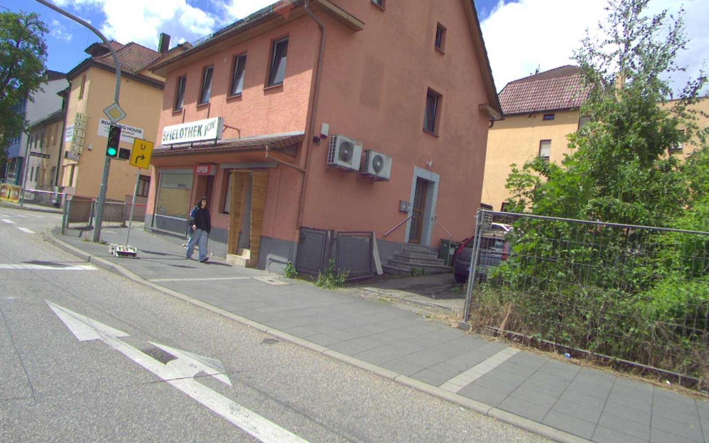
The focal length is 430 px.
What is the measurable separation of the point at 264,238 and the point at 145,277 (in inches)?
142

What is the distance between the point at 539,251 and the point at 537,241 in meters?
0.23

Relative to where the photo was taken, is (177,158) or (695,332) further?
(177,158)

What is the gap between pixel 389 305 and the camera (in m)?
8.37

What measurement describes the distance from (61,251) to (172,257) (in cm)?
243

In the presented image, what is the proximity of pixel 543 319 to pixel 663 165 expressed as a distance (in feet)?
11.5

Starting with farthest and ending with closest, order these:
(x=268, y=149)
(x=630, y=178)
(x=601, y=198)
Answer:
(x=268, y=149), (x=601, y=198), (x=630, y=178)

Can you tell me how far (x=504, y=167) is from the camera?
33.8 metres

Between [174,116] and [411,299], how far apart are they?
12.2m

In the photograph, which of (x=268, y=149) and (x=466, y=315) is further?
(x=268, y=149)

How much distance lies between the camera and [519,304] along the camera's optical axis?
264 inches

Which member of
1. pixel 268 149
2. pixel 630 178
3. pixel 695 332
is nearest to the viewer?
pixel 695 332

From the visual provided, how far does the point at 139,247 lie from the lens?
12656 mm

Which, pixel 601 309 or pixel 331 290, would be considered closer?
pixel 601 309

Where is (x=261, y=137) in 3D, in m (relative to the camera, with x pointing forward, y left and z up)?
(12.09, 2.58, 2.25)

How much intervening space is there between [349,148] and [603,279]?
6384mm

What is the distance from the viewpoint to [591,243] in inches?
319

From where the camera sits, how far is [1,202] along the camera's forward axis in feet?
79.4

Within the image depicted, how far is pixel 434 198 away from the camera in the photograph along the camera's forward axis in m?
14.5

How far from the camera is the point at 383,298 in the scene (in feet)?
28.9

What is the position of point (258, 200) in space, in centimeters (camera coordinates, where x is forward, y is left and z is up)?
(1142, 251, 54)

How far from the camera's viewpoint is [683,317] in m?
5.67

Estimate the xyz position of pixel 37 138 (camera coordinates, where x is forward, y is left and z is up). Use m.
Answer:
(37.00, 26.42, 6.68)
